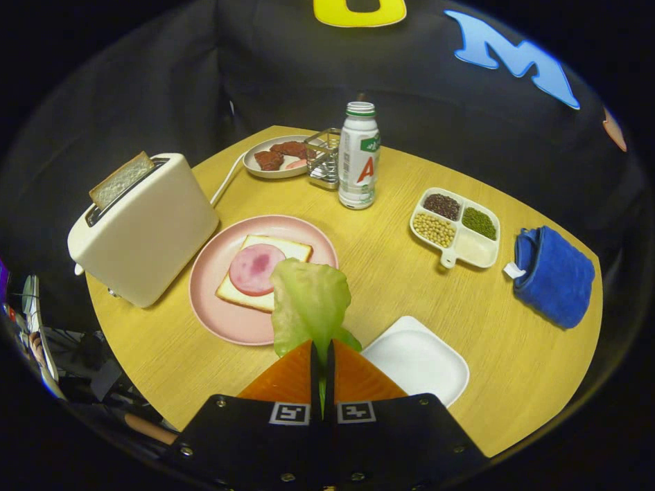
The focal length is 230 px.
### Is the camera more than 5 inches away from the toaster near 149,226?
yes

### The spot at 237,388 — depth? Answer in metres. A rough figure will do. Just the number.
0.22

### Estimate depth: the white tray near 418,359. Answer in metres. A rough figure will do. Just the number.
0.23

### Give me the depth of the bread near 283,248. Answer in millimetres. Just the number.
333

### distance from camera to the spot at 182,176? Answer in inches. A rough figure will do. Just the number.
10

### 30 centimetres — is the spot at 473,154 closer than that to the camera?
no

